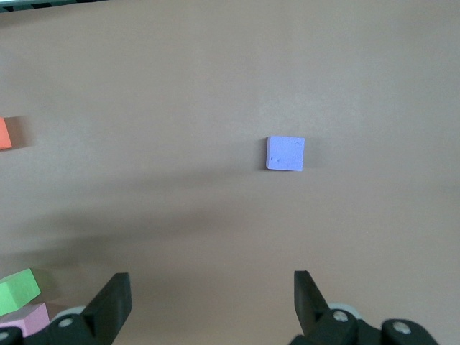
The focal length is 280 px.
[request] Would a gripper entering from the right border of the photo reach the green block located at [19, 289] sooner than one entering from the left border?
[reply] No.
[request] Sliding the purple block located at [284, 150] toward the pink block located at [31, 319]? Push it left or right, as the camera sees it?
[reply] Left.
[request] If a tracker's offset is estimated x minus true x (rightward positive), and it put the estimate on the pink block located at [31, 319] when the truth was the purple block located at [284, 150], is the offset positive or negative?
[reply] Negative.
